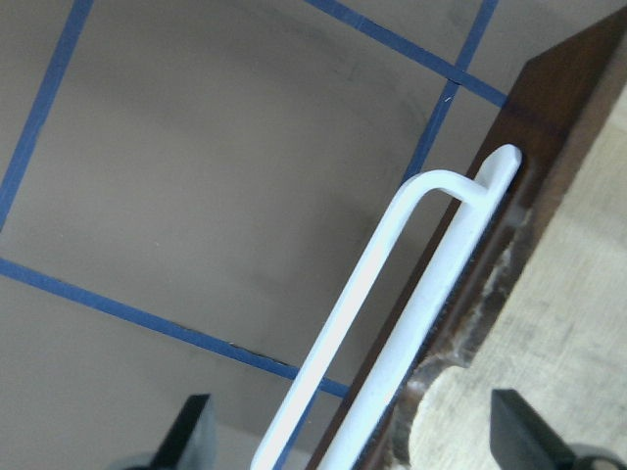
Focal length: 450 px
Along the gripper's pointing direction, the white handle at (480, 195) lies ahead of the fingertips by 25 millimetres.
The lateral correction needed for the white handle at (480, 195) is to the right.
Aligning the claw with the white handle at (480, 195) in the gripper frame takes 53 millimetres to the right and 73 millimetres up.
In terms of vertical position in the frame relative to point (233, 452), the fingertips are further up.
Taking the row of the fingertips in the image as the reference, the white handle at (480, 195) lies above it.
